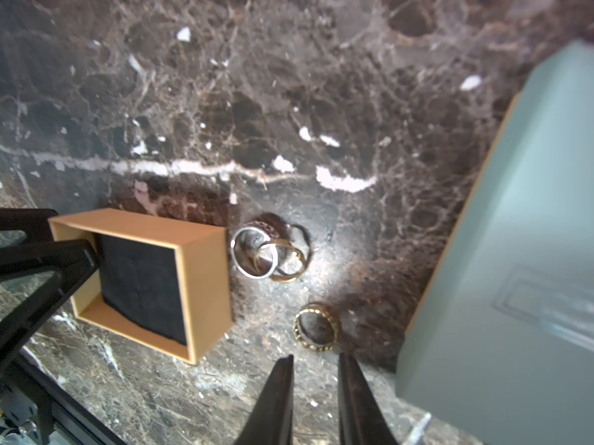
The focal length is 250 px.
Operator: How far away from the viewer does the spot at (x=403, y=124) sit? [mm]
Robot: It's about 75 millimeters away.
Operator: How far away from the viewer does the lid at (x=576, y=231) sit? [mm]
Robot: It's about 41 millimeters away.
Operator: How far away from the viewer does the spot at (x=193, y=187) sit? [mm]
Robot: It's about 115 millimeters away.
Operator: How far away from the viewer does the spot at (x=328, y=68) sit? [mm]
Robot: It's about 81 millimeters away.
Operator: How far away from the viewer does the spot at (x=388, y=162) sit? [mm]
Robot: It's about 79 millimeters away.
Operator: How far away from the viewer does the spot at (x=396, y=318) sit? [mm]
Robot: It's about 90 millimeters away.
